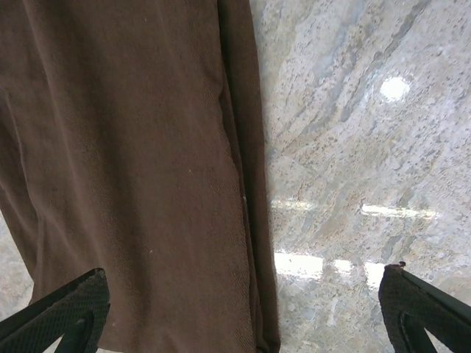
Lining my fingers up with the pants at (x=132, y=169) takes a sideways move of 8.4 cm left.
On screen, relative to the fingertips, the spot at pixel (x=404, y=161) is higher.
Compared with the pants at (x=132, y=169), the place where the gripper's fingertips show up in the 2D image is lower.
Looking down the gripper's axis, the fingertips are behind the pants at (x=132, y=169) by 13.2 cm.
